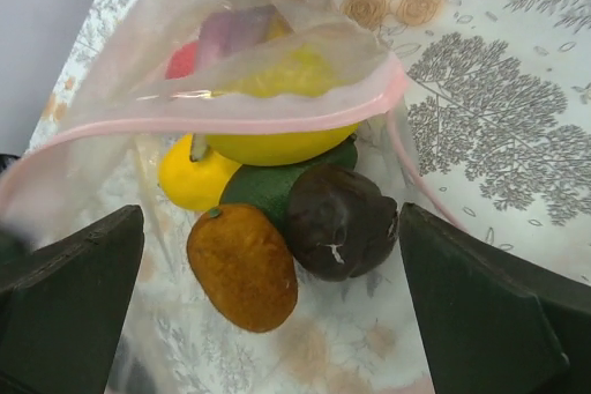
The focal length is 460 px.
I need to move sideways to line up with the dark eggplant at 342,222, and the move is 3.2 cm right.
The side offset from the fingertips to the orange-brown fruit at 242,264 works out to 1.4 cm left.
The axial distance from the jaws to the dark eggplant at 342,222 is 3.1 cm.
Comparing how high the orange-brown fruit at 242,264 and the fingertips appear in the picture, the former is lower.
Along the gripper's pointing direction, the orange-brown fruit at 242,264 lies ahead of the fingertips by 1.9 cm.
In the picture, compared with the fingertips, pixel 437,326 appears lower.
